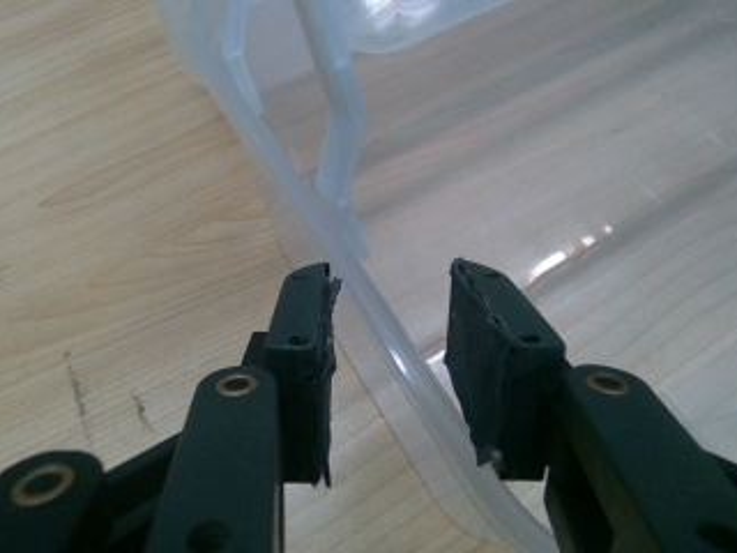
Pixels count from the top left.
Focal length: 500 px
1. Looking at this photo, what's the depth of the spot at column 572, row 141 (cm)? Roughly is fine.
25 cm or so.
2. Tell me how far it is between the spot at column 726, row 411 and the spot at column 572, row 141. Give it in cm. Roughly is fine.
My estimate is 13 cm.
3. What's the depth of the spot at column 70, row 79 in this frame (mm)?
Estimated at 268 mm.
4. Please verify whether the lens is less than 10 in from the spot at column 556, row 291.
Yes.
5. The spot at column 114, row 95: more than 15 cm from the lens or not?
Yes.
